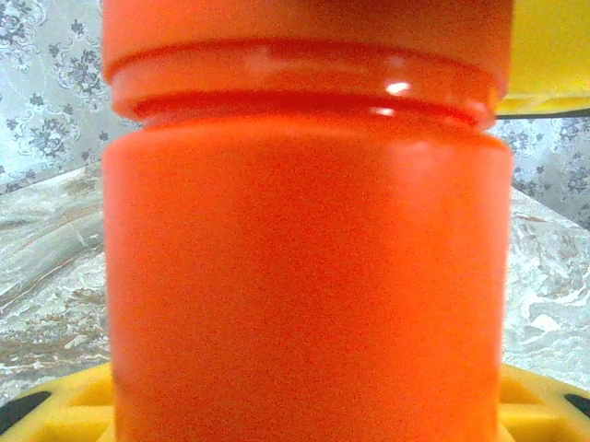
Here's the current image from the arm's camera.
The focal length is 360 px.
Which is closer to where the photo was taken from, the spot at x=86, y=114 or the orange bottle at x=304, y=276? The orange bottle at x=304, y=276 is nearer the lens.
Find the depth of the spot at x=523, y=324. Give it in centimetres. Its depth is about 38.4 centimetres.
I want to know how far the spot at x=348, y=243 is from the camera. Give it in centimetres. Somewhere near 4.3 centimetres.
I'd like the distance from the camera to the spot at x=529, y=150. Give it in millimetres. The depth is 596 millimetres.
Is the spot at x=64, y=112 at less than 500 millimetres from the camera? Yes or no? Yes.
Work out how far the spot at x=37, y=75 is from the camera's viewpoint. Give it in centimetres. Around 36.4 centimetres.
